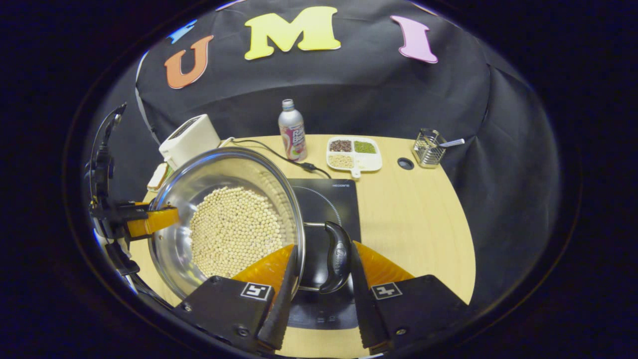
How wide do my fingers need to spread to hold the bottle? 6.1cm wide.
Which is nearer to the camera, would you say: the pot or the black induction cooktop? The pot is closer to the camera.
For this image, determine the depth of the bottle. Around 37.4cm.
